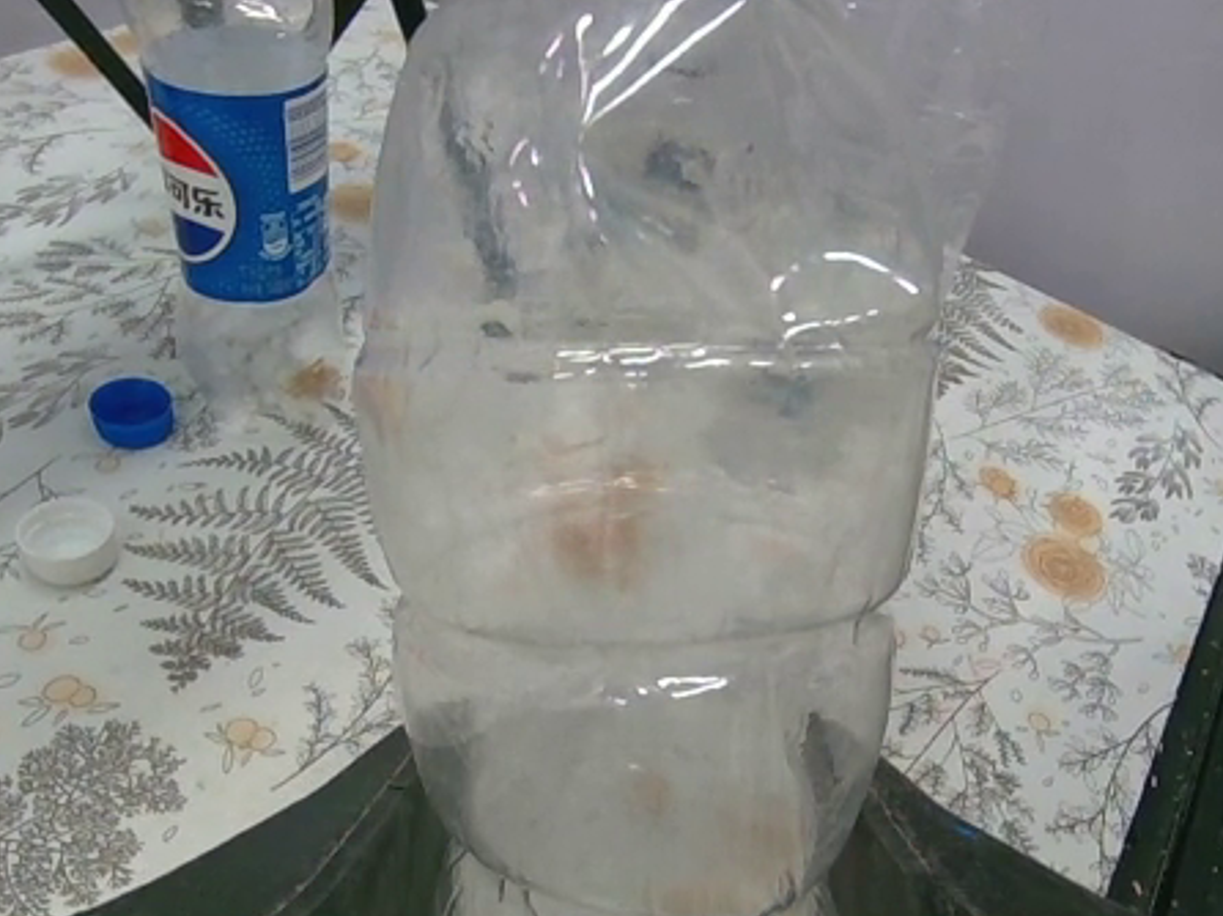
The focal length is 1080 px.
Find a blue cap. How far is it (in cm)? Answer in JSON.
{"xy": [130, 407], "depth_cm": 42.4}
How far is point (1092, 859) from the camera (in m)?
0.385
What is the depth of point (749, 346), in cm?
8.8
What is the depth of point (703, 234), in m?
0.088
